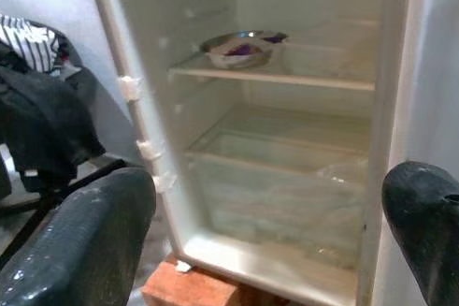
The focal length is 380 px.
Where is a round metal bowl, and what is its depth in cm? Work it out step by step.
Pixel: (265, 40)
Edge pixels: (204, 52), (275, 47)
Size in pixels = √((275 − 204)² + (52 − 47)²) = 71 px
Physical size ≈ 12.6 cm
Depth = focal length × physical size / size in pixels = 380 × 12.6 / 71 = 67.4 cm
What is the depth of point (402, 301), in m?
0.432
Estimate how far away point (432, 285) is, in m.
0.082
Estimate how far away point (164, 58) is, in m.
0.692
